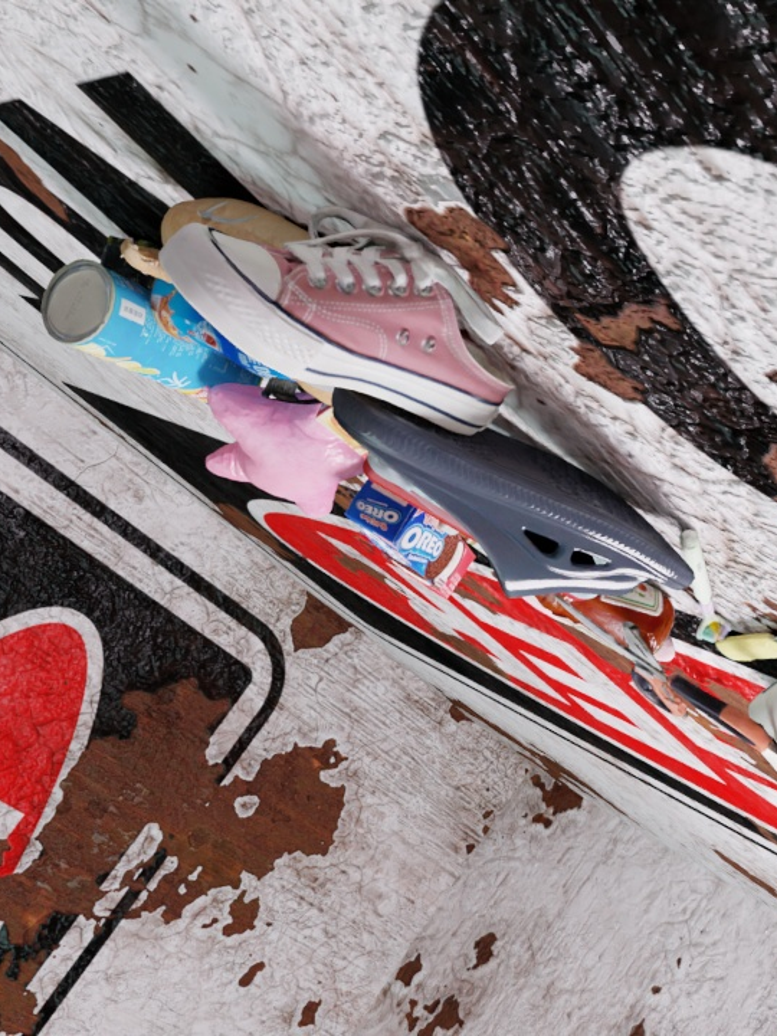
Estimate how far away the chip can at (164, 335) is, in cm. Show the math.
Opposite edges: (47, 286), (260, 377)
True size across the view ≈ 19.5 cm
Size in pixels = √((260 - 47)² + (377 - 286)²) = 232 px
Focal length ≈ 1320 px
Depth = focal length × true size / size in pixels = 1320 × 19.5 / 232 = 110.9 cm
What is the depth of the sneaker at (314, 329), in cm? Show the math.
Opposite edges: (164, 271), (510, 385)
True size across the view ≈ 20.2 cm
Size in pixels = √((510 - 164)² + (385 - 271)²) = 364 px
Depth = focal length × true size / size in pixels = 1320 × 20.2 / 364 = 73.3 cm
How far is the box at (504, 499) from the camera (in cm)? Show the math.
Opposite edges: (342, 404), (623, 592)
True size across the view ≈ 25.0 cm
Size in pixels = √((623 - 342)² + (592 - 404)²) = 338 px
Depth = focal length × true size / size in pixels = 1320 × 25.0 / 338 = 97.6 cm
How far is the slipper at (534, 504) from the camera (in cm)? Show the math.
Opposite edges: (335, 390), (632, 587)
True size across the view ≈ 23.0 cm
Size in pixels = √((632 - 335)² + (587 - 390)²) = 356 px
Depth = focal length × true size / size in pixels = 1320 × 23.0 / 356 = 85.3 cm
